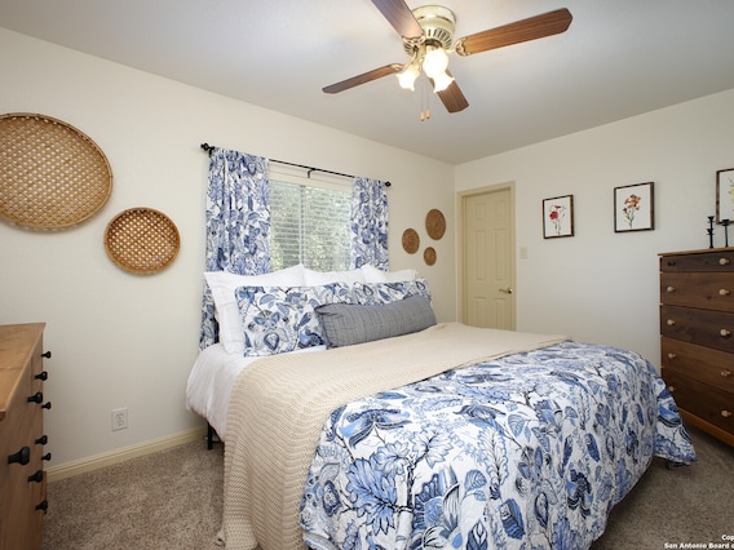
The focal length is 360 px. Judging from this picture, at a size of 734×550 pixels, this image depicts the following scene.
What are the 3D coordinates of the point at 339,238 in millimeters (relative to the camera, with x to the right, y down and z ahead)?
(-253, -331, 3245)

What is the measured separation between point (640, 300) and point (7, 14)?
447cm

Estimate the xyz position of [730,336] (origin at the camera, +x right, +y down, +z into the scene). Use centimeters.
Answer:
(205, 35, 207)

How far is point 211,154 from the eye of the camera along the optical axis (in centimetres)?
248

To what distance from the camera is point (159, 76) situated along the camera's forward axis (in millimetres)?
2313

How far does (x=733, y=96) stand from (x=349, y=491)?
11.7 ft

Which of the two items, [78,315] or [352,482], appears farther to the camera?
[78,315]

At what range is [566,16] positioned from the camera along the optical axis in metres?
1.32

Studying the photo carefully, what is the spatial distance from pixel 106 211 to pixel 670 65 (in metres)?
3.52

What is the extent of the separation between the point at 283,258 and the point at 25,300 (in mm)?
1538

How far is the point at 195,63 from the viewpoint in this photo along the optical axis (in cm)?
217

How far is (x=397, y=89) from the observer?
250 cm

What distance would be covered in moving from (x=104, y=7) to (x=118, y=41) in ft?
0.92

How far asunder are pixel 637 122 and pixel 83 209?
405 cm

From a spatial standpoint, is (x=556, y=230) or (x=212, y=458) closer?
(x=212, y=458)

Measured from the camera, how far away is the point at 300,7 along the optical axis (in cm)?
170

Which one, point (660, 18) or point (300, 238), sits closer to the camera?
point (660, 18)

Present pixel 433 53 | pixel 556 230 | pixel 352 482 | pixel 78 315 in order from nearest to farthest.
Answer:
1. pixel 352 482
2. pixel 433 53
3. pixel 78 315
4. pixel 556 230

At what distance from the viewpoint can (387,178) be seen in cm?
361

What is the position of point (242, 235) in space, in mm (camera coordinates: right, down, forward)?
(-891, -281, 2568)

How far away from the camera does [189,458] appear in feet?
7.23

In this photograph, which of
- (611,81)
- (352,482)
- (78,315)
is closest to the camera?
(352,482)

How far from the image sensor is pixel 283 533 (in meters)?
1.15
